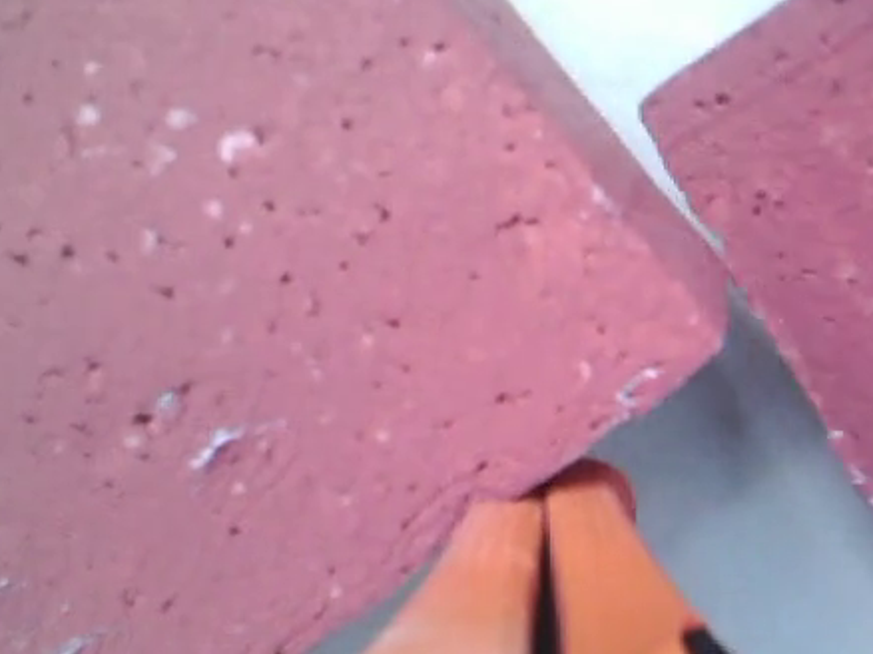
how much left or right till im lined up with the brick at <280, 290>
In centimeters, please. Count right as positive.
-2.8
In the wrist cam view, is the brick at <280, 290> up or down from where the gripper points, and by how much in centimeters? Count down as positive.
-3.5
